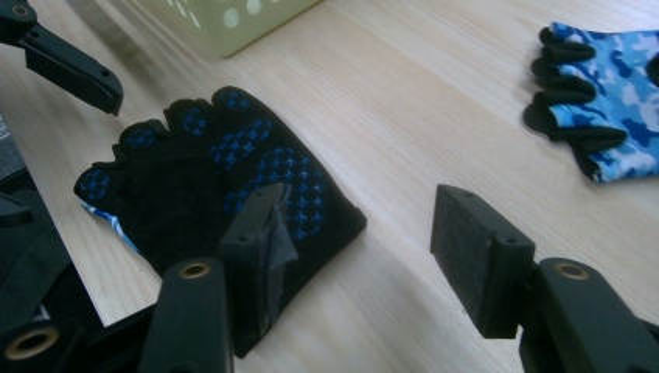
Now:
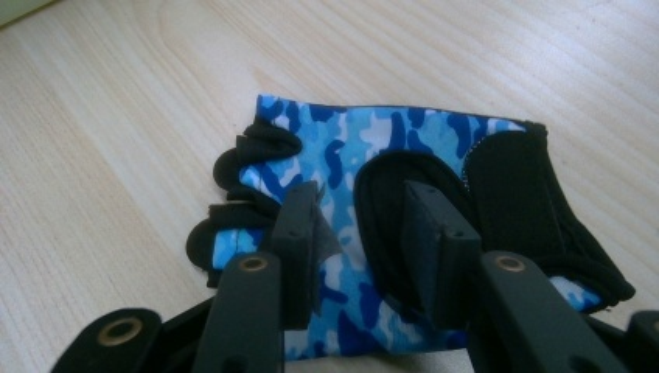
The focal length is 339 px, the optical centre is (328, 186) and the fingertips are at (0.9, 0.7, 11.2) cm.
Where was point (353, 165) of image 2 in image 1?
[638, 62]
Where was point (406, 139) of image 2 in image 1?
out of view
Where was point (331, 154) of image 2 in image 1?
[615, 59]
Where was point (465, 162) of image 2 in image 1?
out of view
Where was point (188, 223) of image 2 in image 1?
[515, 108]
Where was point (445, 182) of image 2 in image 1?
out of view
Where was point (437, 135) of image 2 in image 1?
out of view
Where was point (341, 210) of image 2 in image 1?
[644, 86]
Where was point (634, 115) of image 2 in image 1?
out of view
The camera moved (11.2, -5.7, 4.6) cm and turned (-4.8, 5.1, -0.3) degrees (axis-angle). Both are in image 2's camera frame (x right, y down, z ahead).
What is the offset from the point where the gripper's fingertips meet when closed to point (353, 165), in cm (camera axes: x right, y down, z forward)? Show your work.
Match in image 1: (638, 62)
Lens distortion: small
With the camera's turn undone = (638, 62) rotated by (4.8, -5.1, 0.3) degrees = (596, 41)
Parallax in x = 596 - 353 = 243 px
Pixels from centre = 596 - 328 = 268 px
Depth = (focal length × move right - pixels from centre × move ahead) / parallax = (339 × 11.2 - 268 × 4.6) / 243 = (3796.8 - 1232.8) / 243 = 2564 / 243 = 10.6 cm
Right of the camera = (x - centre x) × depth / focal length = (353 - 328) × 10.6 / 339 = 0.8 cm
Down from the camera = (y - centre y) × depth / focal length = (165 - 186) × 10.6 / 339 = -0.7 cm
Offset = (right, down, depth) - fingertips = (0.8, -0.7, 10.6) - (0.9, 0.7, 11.2) = (-0.1, -1.4, -0.6) cm
Would closing now pinch that exact spot? maybe
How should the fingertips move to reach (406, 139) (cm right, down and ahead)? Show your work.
Match in image 1: out of view, so can't triangulate
Depth by eye ≈ 10.5 cm
Right of the camera = (x - centre x) × depth / focal length = (406 - 328) × 10.5 / 339 = 2.4 cm
Down from the camera = (y - centre y) × depth / focal length = (139 - 186) × 10.5 / 339 = -1.5 cm
Offset = (right, down, depth) - fingertips = (2.4, -1.5, 10.5) - (0.9, 0.7, 11.2) = (1.5, -2.2, -0.7) cm
Would closing now pinch that exact spot? no
